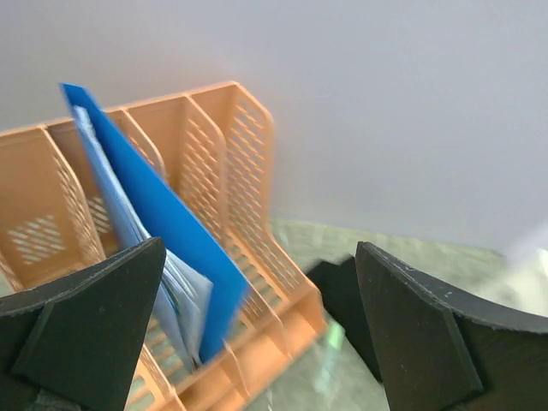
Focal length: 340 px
Is point (283, 92) further back in the scene than point (450, 384)?
Answer:
Yes.
How far away does point (431, 235) sit from the point where this was shot? A rough figure will do.
Answer:
Around 772 millimeters.
What's the distance to point (46, 98) from the camera position? A rough figure will do.
Answer:
477 millimeters or so.
